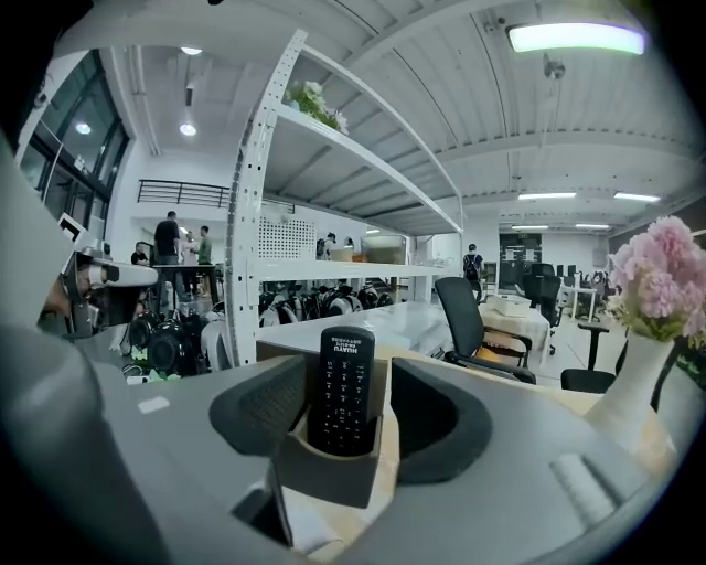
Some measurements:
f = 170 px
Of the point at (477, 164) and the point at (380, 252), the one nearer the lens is the point at (380, 252).
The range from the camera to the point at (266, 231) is 0.65 m.
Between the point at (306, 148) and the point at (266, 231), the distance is 0.36 m.
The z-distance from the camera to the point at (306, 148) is 0.51 m.
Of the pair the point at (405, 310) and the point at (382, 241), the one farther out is the point at (405, 310).
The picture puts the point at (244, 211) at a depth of 0.30 m.
